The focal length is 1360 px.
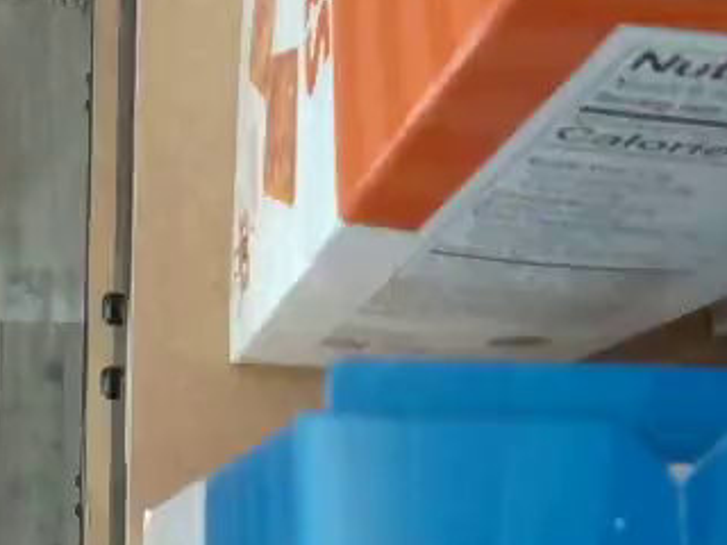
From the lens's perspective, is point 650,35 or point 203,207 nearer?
point 650,35

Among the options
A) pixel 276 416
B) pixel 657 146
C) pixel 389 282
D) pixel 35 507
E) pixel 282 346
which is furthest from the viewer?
pixel 35 507

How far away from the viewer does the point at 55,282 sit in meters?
1.033

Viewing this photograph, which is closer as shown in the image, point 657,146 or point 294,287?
point 657,146

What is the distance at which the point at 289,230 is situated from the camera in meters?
0.235

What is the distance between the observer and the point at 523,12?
12.4 cm

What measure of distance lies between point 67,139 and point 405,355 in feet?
2.675

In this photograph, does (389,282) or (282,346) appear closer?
(389,282)

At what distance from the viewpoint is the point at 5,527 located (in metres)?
0.983

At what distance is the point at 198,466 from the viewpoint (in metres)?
0.308

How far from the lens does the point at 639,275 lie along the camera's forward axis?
0.700 ft

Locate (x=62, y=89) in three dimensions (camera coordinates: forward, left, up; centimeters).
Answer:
(107.0, 23.7, 14.4)

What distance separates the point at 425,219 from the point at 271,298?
0.072 meters

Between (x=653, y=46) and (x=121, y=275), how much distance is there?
245 mm

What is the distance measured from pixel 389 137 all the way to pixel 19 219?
0.917 metres

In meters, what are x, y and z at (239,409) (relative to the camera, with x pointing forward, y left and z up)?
(0.314, 0.029, -0.032)

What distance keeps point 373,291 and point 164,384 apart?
9.5 centimetres

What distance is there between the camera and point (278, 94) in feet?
0.827

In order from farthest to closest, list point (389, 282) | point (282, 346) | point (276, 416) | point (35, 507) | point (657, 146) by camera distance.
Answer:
point (35, 507)
point (276, 416)
point (282, 346)
point (389, 282)
point (657, 146)

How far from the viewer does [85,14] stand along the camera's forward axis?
1.088 metres

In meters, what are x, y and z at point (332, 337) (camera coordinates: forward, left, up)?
(0.276, 0.006, -0.013)

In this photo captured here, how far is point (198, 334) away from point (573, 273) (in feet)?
0.411

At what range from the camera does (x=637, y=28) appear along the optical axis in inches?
4.98
